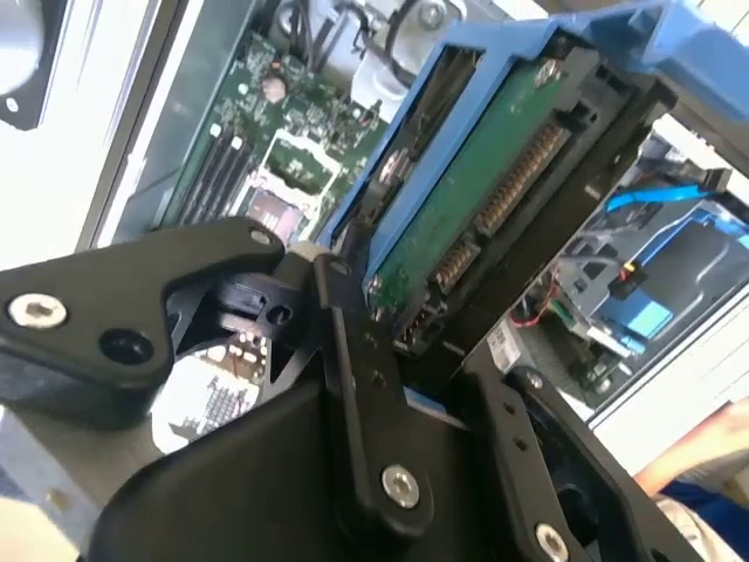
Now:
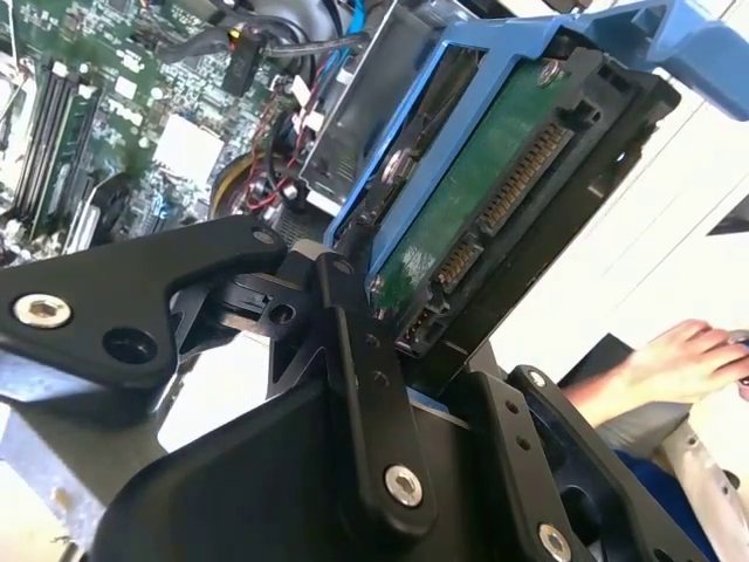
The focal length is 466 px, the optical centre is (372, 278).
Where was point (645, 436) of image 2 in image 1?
[717, 470]
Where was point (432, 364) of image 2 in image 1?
moved
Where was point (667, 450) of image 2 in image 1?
[741, 484]
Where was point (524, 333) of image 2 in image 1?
[660, 396]
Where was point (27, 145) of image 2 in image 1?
hidden
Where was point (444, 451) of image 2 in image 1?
on the gripper
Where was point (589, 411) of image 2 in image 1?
[686, 453]
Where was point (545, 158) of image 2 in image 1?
moved
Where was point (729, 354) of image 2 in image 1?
out of view
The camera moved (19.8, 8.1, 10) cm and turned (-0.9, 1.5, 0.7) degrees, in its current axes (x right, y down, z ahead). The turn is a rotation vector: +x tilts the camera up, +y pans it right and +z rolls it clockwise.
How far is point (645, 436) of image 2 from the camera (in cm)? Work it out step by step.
In image 1: (717, 470)
Lens distortion: small
Without the rotation = (717, 470) rotated by (0.9, -1.5, -0.7) degrees = (699, 454)
Disparity in x = 699 - 645 = 54 px
Pixels from centre = 699 - 372 = 327 px
Depth = (focal length × move right - pixels from centre × move ahead) / disparity = (466 × 19.8 - 327 × 10) / 54 = (9226.8 - 3270) / 54 = 5956.8 / 54 = 110.3 cm
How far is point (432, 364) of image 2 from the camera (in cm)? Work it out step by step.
In image 1: it moved, so can't triangulate
Depth ≈ 11.3 cm
